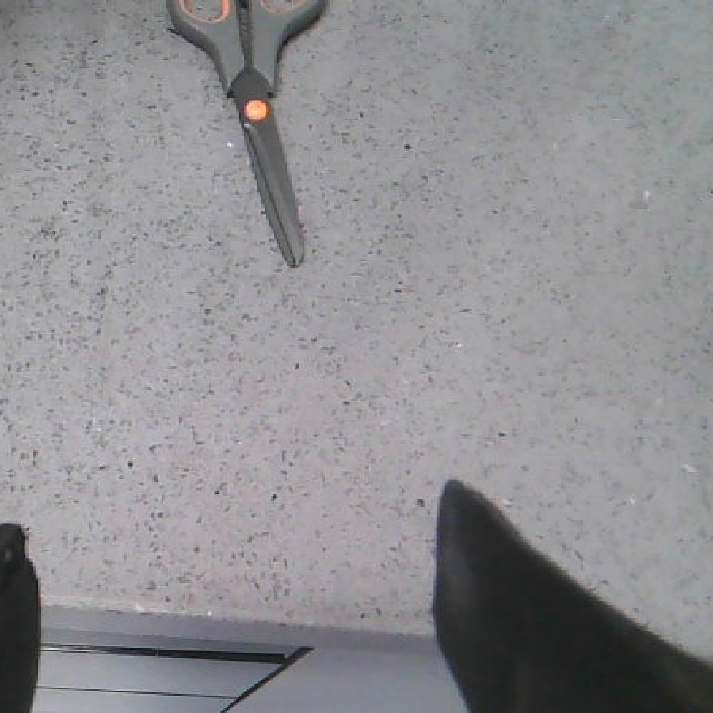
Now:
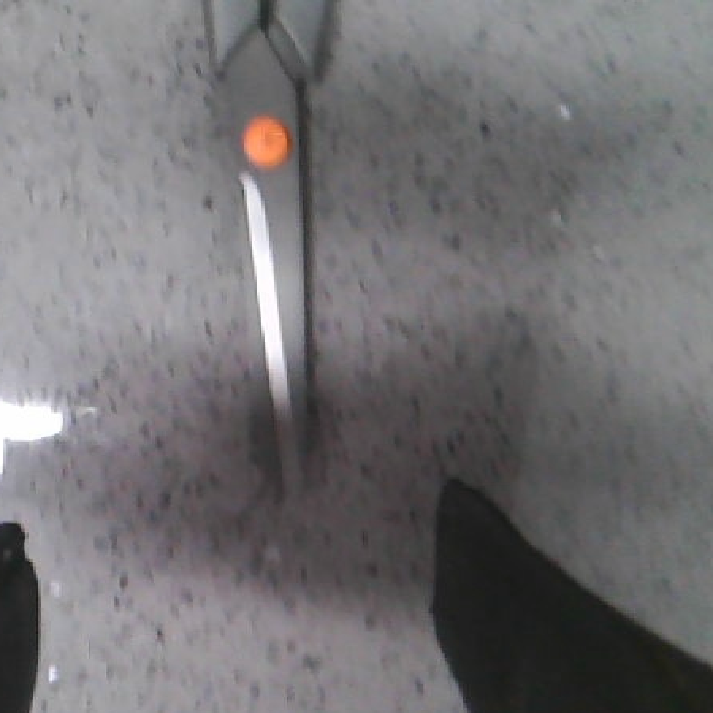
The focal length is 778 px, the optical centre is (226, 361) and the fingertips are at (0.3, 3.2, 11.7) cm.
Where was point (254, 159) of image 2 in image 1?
[249, 117]
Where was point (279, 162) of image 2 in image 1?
[264, 117]
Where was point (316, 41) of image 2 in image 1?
[274, 72]
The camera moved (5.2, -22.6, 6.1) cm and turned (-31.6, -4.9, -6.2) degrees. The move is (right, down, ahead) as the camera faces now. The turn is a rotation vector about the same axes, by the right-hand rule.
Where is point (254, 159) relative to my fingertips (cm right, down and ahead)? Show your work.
In image 1: (249, 117)
Lens distortion: small
With the camera's turn undone = (249, 117) rotated by (31.6, 4.9, 6.2) degrees = (413, -529)
Parallax in y = -529 − 159 = -688 px
Pixels from centre = -529 − 361 = -890 px
Depth = (focal length × move down − pixels from centre × move ahead) ÷ parallax = (778 × (-22.6) − (-890) × 6.1) ÷ (-688) = (-17582.8 − (-5429)) ÷ (-688) = -12153.8 ÷ (-688) = 17.7 cm
Right of the camera = (x − centre x) × depth ÷ focal length = (254 − 226) × 17.7 ÷ 778 = 0.6 cm
Down from the camera = (y − centre y) × depth ÷ focal length = (159 − 361) × 17.7 ÷ 778 = -4.6 cm
Offset = (right, down, depth) − fingertips = (0.6, -4.6, 17.7) − (0.3, 3.2, 11.7) = (0.3, -7.8, 6.0) cm
Between the fingers? no
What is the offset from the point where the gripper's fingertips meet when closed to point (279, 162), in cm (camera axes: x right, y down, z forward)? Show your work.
In image 1: (264, 117)
Lens distortion: small
With the camera's turn undone = (264, 117) rotated by (31.6, 4.9, 6.2) degrees = (436, -527)
Parallax in y = -527 − 162 = -689 px
Pixels from centre = -527 − 361 = -888 px
Depth = (focal length × move down − pixels from centre × move ahead) ÷ parallax = (778 × (-22.6) − (-888) × 6.1) ÷ (-689) = (-17582.8 − (-5416.8)) ÷ (-689) = -12166 ÷ (-689) = 17.7 cm
Right of the camera = (x − centre x) × depth ÷ focal length = (279 − 226) × 17.7 ÷ 778 = 1.2 cm
Down from the camera = (y − centre y) × depth ÷ focal length = (162 − 361) × 17.7 ÷ 778 = -4.5 cm
Offset = (right, down, depth) − fingertips = (1.2, -4.5, 17.7) − (0.3, 3.2, 11.7) = (0.9, -7.7, 6.0) cm
Between the fingers? no
